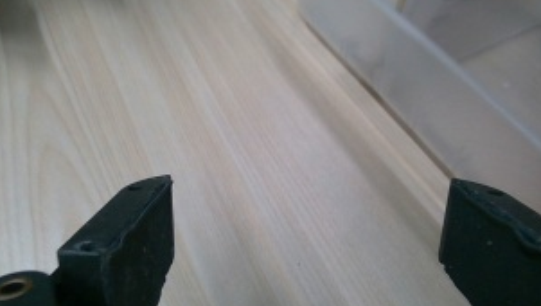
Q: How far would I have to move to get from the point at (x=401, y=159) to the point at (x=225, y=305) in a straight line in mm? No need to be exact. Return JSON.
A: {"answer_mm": 98}
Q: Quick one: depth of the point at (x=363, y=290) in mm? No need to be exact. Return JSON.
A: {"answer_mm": 141}
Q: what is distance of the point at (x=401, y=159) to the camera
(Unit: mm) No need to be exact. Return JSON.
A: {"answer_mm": 174}
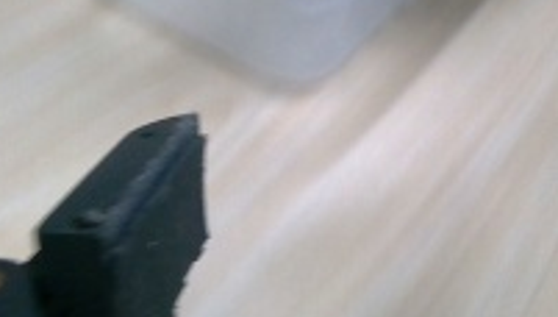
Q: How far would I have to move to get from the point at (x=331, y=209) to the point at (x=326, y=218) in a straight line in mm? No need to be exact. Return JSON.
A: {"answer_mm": 4}
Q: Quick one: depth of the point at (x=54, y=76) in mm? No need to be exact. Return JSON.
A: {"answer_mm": 252}
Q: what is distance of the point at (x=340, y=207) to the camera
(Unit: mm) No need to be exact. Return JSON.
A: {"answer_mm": 211}
